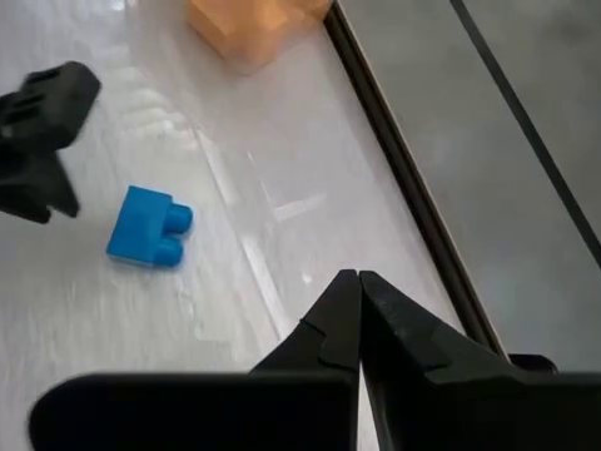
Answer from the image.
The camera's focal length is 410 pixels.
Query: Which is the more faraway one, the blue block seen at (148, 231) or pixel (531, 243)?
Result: pixel (531, 243)
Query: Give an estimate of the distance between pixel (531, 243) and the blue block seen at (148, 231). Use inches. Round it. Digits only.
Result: 61
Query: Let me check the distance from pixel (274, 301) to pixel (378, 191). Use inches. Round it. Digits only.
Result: 7
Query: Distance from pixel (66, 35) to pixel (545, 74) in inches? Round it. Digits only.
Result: 80
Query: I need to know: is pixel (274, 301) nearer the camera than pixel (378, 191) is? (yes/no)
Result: yes
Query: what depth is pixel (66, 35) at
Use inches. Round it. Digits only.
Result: 17
